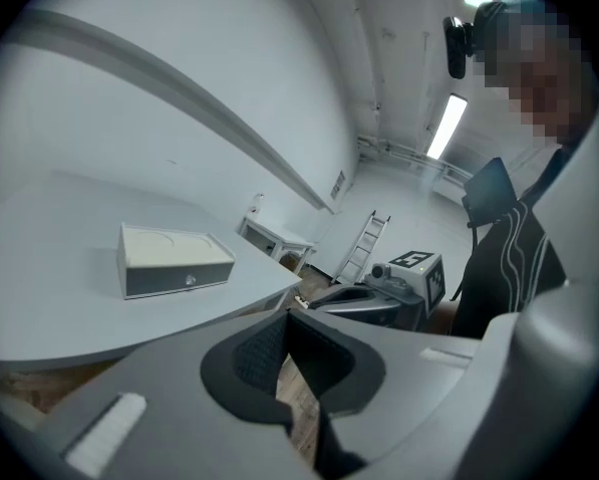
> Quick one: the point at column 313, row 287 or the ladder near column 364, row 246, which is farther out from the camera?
The ladder near column 364, row 246
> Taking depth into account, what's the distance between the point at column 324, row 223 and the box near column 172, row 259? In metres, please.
Approximately 3.31 metres
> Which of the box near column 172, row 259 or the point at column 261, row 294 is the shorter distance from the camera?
The box near column 172, row 259
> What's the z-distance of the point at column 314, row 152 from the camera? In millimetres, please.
Approximately 1788 millimetres
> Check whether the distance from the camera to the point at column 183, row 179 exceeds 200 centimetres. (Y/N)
N
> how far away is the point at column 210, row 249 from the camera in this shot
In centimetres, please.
Approximately 34 centimetres
